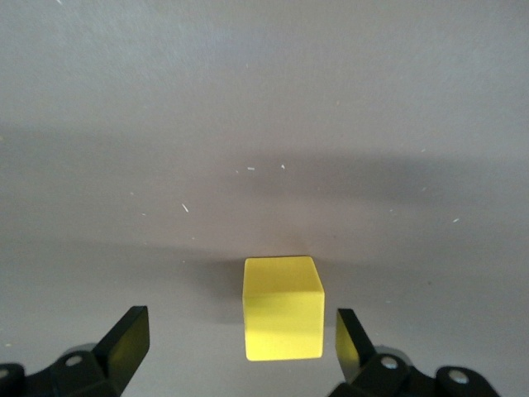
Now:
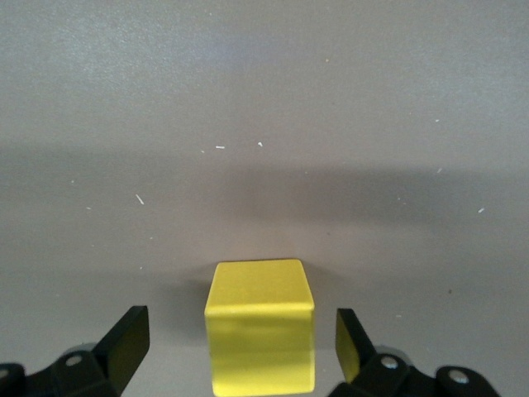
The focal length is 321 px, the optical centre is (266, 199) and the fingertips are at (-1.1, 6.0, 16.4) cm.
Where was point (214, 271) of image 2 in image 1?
[244, 264]
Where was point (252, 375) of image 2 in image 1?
[276, 344]
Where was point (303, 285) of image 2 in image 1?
[315, 277]
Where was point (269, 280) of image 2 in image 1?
[288, 273]
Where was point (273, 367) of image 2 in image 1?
[291, 339]
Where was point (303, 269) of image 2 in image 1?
[314, 264]
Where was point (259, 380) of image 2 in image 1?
[282, 349]
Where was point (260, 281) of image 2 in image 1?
[281, 274]
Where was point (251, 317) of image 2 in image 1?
[276, 303]
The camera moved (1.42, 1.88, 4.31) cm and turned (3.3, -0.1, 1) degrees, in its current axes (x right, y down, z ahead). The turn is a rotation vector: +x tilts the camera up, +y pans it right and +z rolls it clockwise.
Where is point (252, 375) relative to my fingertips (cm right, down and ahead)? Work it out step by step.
Same point in image 1: (276, 344)
Lens distortion: small
Without the rotation = (276, 344) rotated by (-3.3, 0.1, -1) degrees = (280, 367)
Disparity in x = 280 - 252 = 28 px
Pixels from centre = 280 - 266 = 14 px
Depth = (focal length × move right - pixels from centre × move ahead) / disparity = (321 × 1.42 - 14 × 4.31) / 28 = (455.82 - 60.34) / 28 = 395.48 / 28 = 14.1 cm
Right of the camera = (x - centre x) × depth / focal length = (252 - 266) × 14.1 / 321 = -0.6 cm
Down from the camera = (y - centre y) × depth / focal length = (375 - 199) × 14.1 / 321 = 7.7 cm
From the fingertips = (right, down, depth) - fingertips = (-0.6, 7.7, 14.1) - (-1.1, 6.0, 16.4) = (0.5, 1.7, -2.3) cm
Between the fingers? maybe
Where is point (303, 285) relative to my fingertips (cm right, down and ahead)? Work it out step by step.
Same point in image 1: (315, 277)
Lens distortion: small
Without the rotation = (315, 277) rotated by (-3.3, 0.1, -1) degrees = (318, 296)
Disparity in x = 318 - 303 = 15 px
Pixels from centre = 318 - 266 = 52 px
Depth = (focal length × move right - pixels from centre × move ahead) / disparity = (321 × 1.42 - 52 × 4.31) / 15 = (455.82 - 224.12) / 15 = 231.7 / 15 = 15.4 cm
Right of the camera = (x - centre x) × depth / focal length = (303 - 266) × 15.4 / 321 = 1.8 cm
Down from the camera = (y - centre y) × depth / focal length = (285 - 199) × 15.4 / 321 = 4.1 cm
From the fingertips = (right, down, depth) - fingertips = (1.8, 4.1, 15.4) - (-1.1, 6.0, 16.4) = (2.9, -1.9, -1.0) cm
Between the fingers? no
